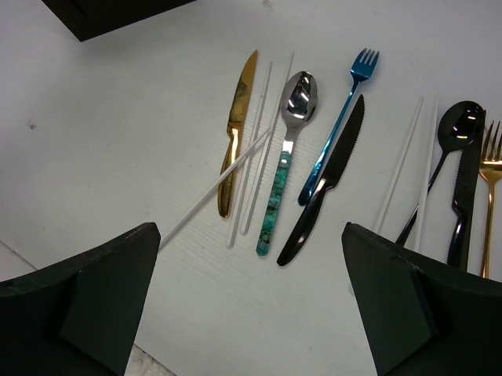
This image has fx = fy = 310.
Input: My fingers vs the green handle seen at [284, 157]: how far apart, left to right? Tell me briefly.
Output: Something like 38 mm to the right.
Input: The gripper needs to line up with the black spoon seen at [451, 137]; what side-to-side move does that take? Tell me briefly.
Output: Maybe 210 mm to the right.
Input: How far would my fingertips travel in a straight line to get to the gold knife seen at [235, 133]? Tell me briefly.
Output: 230 mm away.
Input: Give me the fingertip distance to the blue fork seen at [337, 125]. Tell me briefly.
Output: Something like 237 mm.
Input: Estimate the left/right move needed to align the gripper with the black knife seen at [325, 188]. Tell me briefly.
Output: About 82 mm to the right, I think.
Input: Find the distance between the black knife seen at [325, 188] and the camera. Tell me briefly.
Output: The depth is 331 mm.
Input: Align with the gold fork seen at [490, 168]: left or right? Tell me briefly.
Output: Right, that's it.
